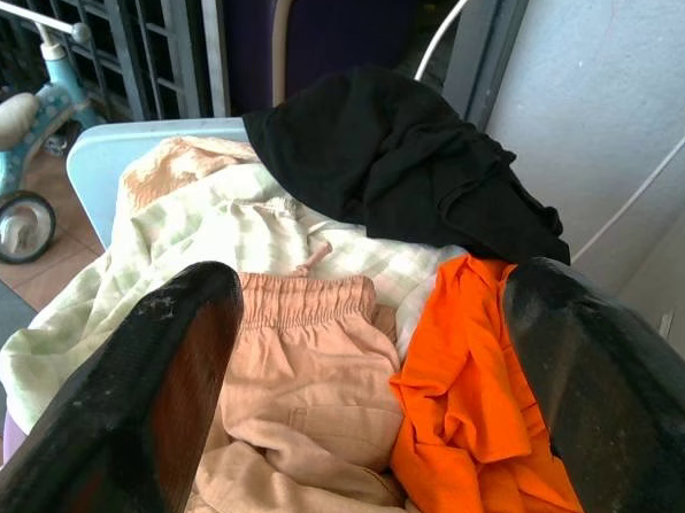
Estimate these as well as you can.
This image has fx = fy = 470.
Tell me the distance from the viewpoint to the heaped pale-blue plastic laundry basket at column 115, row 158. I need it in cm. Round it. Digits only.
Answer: 41
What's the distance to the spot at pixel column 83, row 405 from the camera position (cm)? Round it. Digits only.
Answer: 6
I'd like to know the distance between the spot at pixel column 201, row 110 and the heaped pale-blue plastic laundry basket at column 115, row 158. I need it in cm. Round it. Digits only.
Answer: 87
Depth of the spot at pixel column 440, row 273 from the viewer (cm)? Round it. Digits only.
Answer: 28
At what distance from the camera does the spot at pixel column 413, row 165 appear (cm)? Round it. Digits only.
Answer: 34
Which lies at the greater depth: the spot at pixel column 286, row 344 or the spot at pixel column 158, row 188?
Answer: spot at pixel column 158, row 188
